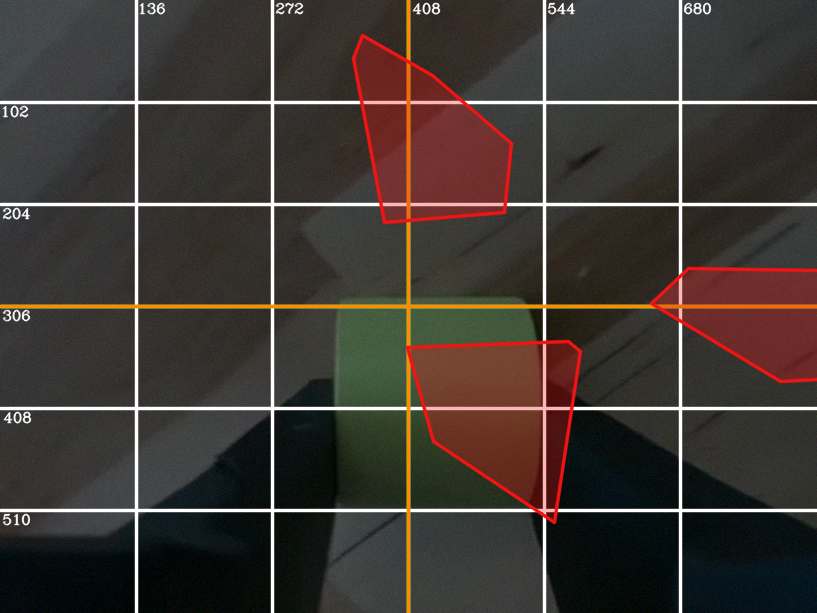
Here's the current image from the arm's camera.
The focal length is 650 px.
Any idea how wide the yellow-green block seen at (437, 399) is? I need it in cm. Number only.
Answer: 2.8
